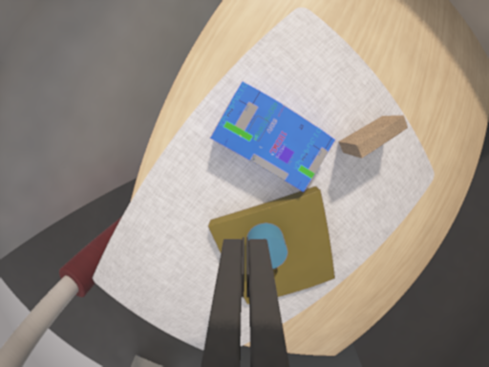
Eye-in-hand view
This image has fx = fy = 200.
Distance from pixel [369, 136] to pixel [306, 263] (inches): 8
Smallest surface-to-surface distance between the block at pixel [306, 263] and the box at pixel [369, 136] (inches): 2
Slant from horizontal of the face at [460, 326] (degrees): 90
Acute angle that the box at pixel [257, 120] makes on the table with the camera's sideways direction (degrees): 30
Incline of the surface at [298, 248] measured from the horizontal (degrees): 0
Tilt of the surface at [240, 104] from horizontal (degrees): 0
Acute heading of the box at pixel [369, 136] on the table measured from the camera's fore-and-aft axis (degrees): 57
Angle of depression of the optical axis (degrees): 75
